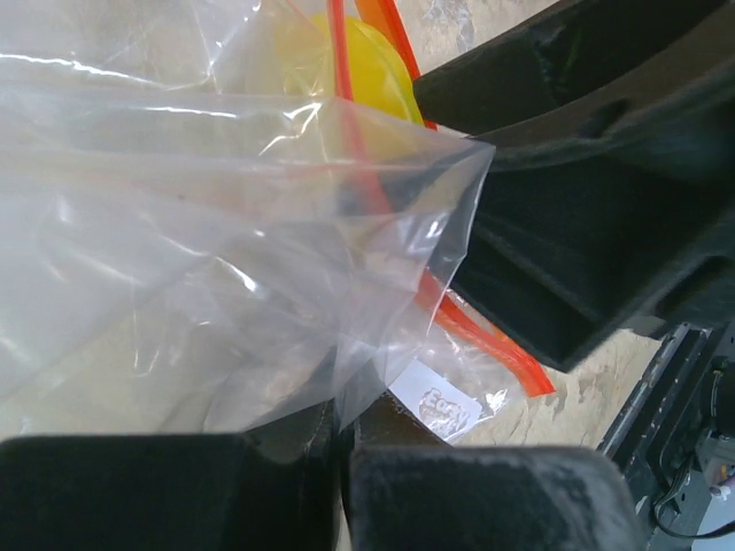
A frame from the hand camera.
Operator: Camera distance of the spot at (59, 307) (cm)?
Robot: Roughly 13.6 cm
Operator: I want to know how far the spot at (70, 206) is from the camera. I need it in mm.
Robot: Roughly 138 mm
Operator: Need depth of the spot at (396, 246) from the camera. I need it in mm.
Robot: Roughly 141 mm
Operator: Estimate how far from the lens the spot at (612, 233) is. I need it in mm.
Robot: Roughly 91 mm
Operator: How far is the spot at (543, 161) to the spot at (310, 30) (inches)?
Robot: Roughly 5.2 in
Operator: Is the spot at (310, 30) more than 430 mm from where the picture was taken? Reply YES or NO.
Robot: NO
